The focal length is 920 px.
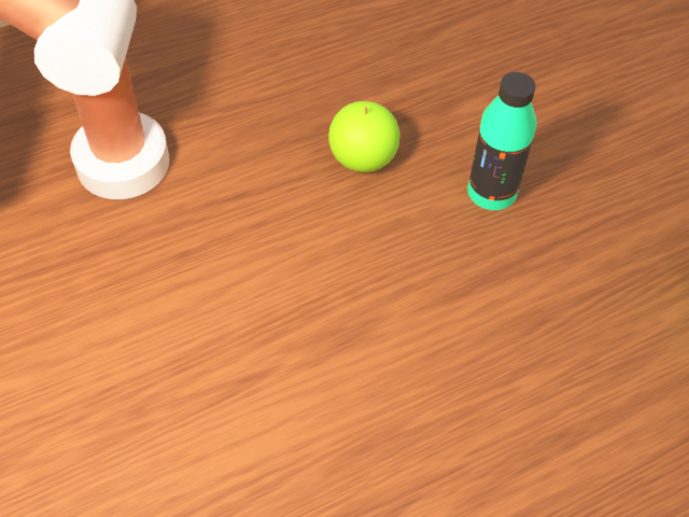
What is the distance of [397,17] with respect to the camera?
105.2 centimetres

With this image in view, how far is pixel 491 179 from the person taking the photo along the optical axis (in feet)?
2.832

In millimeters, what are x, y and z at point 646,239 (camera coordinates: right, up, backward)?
(289, 18, -883)

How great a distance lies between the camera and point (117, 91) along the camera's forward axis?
810mm

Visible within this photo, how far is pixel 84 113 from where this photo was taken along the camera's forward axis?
82.8 cm

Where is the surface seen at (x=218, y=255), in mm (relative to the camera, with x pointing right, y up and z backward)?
(-119, 3, -863)

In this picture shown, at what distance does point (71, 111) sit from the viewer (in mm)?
962

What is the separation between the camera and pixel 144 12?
1.049 meters

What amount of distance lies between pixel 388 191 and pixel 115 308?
0.285 meters

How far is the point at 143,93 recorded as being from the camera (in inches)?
38.51

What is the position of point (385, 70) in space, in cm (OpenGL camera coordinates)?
(4.5, 20.5, -100.4)

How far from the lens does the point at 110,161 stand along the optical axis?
876mm

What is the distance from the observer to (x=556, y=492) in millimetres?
741
